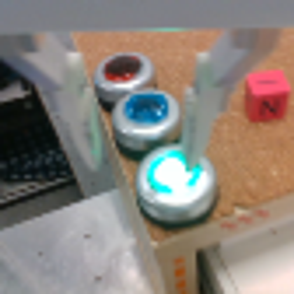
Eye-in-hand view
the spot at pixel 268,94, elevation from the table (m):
0.034
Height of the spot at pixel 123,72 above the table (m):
0.040
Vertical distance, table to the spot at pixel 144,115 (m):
0.042
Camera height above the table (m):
0.275
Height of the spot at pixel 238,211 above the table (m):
0.000
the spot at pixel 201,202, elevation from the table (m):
0.026
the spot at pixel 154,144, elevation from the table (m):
0.026
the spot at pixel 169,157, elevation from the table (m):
0.039
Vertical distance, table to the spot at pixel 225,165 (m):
0.000
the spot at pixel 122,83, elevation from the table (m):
0.038
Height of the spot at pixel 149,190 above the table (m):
0.035
